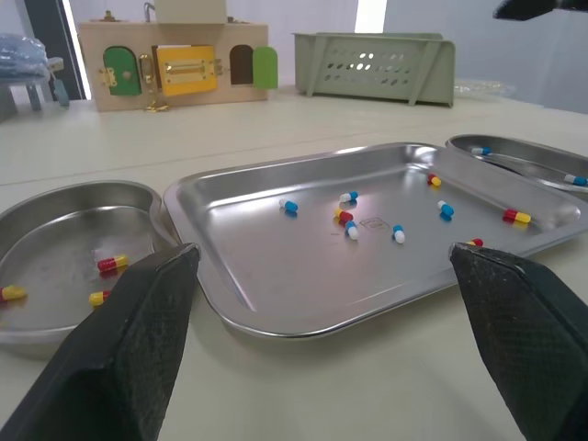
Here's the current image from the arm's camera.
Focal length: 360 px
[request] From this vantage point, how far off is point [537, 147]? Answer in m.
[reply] The camera is 0.420 metres from point [537, 147].
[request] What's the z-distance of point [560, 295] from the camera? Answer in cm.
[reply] 6.6 centimetres.
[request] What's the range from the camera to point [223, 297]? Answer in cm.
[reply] It's roughly 17.8 centimetres from the lens.
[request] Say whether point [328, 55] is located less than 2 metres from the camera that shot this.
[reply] yep
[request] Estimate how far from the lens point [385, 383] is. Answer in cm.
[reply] Somewhere near 16.6 centimetres.
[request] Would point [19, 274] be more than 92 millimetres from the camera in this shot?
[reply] yep
